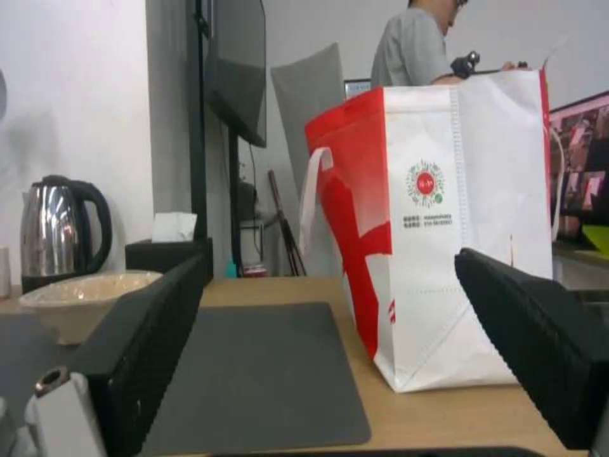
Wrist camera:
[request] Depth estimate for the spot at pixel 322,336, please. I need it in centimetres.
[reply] 56.6 cm
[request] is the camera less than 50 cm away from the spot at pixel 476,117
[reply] Yes
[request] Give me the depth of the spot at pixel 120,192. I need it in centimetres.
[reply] 90.2 cm
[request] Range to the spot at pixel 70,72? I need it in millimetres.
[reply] 866 mm
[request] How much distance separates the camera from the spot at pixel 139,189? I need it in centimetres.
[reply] 90.5 cm
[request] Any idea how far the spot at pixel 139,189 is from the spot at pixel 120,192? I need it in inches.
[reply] 2.3 in
